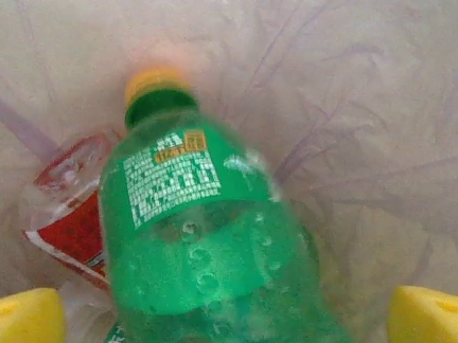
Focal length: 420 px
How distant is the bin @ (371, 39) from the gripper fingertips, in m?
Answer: Around 0.112 meters, I'd say.
